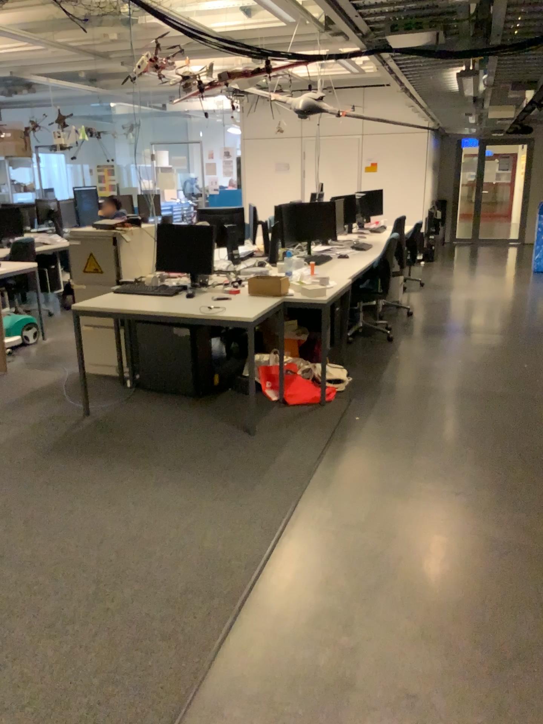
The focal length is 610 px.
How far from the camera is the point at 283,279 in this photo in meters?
4.22

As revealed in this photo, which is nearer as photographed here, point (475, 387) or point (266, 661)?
point (266, 661)

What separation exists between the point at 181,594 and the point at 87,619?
33 cm

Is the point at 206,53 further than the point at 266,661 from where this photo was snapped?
Yes

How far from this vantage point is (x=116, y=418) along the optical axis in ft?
12.7

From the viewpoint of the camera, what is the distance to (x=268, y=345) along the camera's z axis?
4.13 metres

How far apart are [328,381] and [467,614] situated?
7.17 ft

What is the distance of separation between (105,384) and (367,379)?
1964mm

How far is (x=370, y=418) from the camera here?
386cm

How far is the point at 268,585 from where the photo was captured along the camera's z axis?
7.53 feet

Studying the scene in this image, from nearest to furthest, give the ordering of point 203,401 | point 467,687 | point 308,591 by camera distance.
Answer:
point 467,687, point 308,591, point 203,401

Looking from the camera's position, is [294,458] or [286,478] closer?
[286,478]

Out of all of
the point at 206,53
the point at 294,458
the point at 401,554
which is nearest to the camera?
the point at 401,554

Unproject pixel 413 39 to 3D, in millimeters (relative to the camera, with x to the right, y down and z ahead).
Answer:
(692, -1527, 2945)

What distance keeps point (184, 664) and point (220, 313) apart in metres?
2.14

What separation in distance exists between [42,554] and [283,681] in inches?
46.0

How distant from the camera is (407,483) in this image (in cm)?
303

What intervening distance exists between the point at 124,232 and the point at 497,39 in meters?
2.78

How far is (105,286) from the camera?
443 centimetres

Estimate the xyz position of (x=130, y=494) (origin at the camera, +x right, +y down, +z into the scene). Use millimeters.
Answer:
(-682, 685, 2947)

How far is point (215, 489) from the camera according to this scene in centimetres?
300

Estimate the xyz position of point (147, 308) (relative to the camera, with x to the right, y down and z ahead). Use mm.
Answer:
(-760, -282, 3738)

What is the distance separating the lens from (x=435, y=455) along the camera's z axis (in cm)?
332
